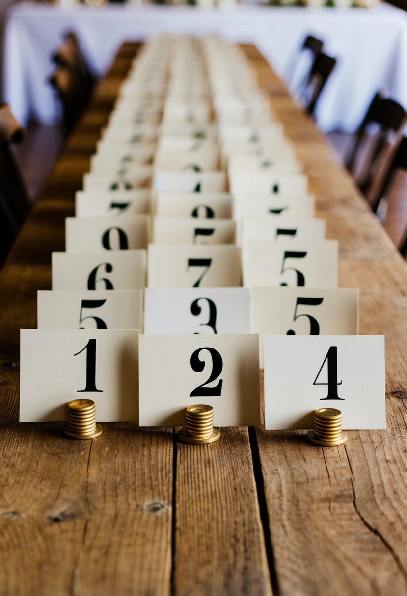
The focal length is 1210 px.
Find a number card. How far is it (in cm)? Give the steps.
Location: (324, 380)
Edge pixels: (264, 380), (384, 380)
Span in the image = 384 - 264 = 120 px
Physical span ≈ 14.3 cm
Depth = focal length × physical span / span in the image = 1210 × 14.3 / 120 = 144.2 cm
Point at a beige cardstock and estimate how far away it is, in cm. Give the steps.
Location: (186, 380)
Edge pixels: (140, 379), (257, 378)
Span in the image = √((257 - 140)² + (379 - 378)²) = 117 px
Physical span ≈ 14.2 cm
Depth = focal length × physical span / span in the image = 1210 × 14.2 / 117 = 146.9 cm
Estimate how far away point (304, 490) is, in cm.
136.1
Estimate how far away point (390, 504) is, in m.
1.341
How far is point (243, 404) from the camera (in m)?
1.461
